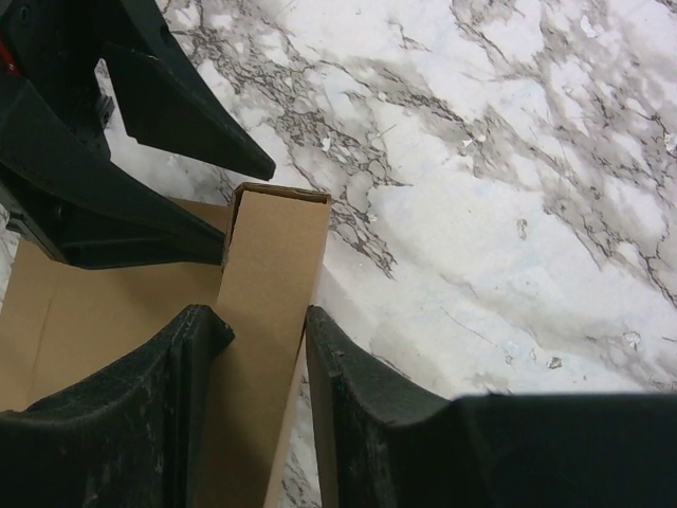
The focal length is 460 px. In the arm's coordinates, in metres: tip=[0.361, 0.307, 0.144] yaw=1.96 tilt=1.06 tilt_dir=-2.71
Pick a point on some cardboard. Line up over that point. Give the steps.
Cardboard: at (81, 314)
Where the gripper would land: (257, 315)
Error right in the picture ≈ -0.121 m
Error up in the picture ≈ 0.008 m
Picture right, in the arm's axes = (cos(yaw), sin(yaw)) = (cos(1.96), sin(1.96)) = (-0.379, 0.925)
Picture up, in the arm's axes = (-sin(yaw), cos(yaw)) = (-0.925, -0.379)
Move = error right * picture right + error up * picture up = -0.121 * (-0.379, 0.925) + 0.008 * (-0.925, -0.379) = (0.038, -0.115) m
Goal = tip + move = (0.361, 0.307) + (0.038, -0.115) = (0.399, 0.192) m
Distance to move = sqrt(0.038^2 + (-0.115)^2) = 0.121 m
Already lined up (within 0.02 m)? 0.121 >= 0.02, so no
